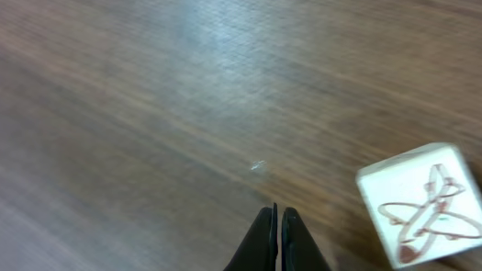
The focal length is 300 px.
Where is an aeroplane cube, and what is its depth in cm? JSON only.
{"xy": [430, 212], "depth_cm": 8.7}
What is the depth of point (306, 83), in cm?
13.1
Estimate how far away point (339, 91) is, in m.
0.127
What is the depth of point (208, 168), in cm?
14.2
